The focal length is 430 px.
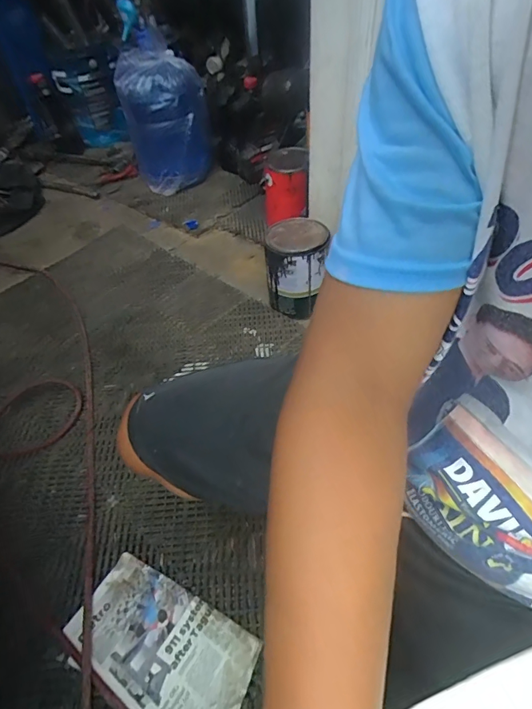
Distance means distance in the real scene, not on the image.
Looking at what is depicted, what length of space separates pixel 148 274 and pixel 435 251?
116.2 cm

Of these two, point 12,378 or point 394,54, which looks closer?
point 394,54

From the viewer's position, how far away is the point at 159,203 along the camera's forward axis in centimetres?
153.9

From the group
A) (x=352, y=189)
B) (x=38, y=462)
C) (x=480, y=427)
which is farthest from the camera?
(x=38, y=462)

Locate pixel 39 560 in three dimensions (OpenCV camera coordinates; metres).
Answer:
(-0.394, 0.358, 0.746)

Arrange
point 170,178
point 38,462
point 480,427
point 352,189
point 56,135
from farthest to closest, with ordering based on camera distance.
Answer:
point 56,135, point 170,178, point 38,462, point 480,427, point 352,189

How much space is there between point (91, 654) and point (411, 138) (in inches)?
31.50

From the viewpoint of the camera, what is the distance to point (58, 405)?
3.156 ft

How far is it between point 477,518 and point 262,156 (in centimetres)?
150.3

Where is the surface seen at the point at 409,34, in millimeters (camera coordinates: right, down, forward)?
(69, -154, 205)

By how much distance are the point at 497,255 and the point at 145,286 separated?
3.681 ft

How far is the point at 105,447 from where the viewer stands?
901 millimetres

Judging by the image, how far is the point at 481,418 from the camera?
328 mm

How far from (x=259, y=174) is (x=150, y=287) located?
2.151ft

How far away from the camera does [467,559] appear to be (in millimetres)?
364

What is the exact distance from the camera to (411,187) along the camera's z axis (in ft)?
0.737

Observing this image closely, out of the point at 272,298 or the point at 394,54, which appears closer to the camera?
the point at 394,54

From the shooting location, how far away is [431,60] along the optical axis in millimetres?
199

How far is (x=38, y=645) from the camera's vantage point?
0.672 m

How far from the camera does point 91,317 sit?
1163mm

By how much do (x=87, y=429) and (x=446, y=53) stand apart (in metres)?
0.923

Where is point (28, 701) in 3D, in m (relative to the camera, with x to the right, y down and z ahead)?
(-0.348, 0.508, 0.627)

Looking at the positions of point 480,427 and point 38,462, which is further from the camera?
point 38,462
